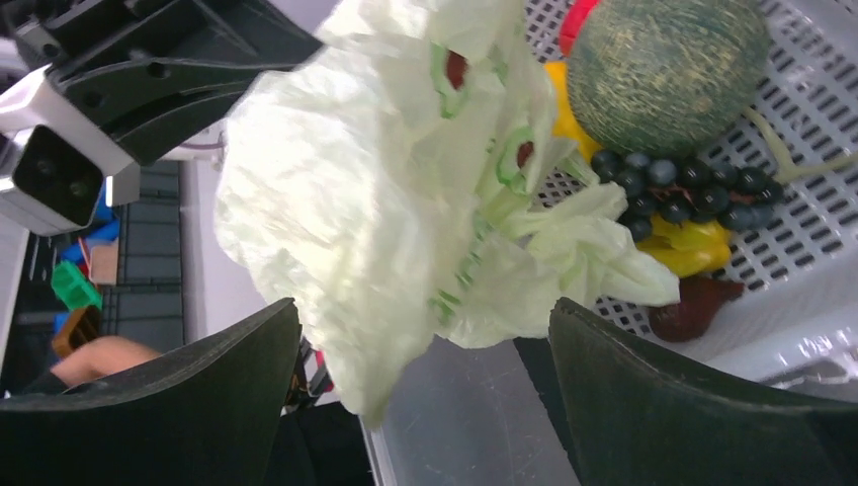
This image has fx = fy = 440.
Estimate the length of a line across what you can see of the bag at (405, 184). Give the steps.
Physical size ≈ 18.1 cm
Endpoints: (319, 29), (495, 344)
Size in pixels = √((495 - 319)² + (344 - 29)²) = 361 px
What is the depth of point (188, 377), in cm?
8.0
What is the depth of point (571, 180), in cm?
39.9
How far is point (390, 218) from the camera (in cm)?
14.9
